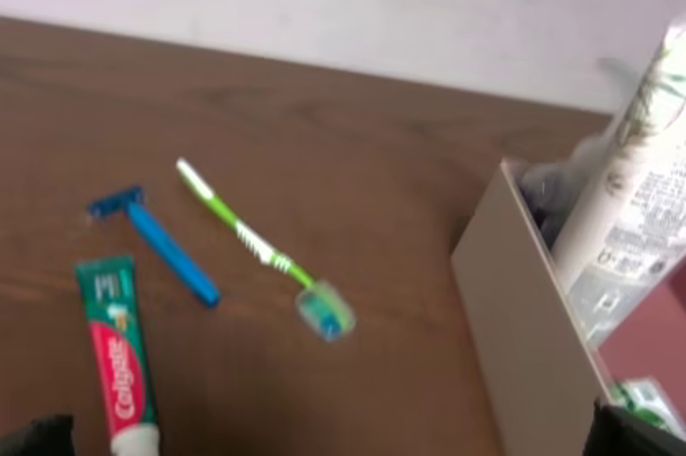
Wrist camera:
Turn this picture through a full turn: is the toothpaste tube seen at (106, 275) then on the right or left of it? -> left
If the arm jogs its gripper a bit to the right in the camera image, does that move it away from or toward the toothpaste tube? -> away from
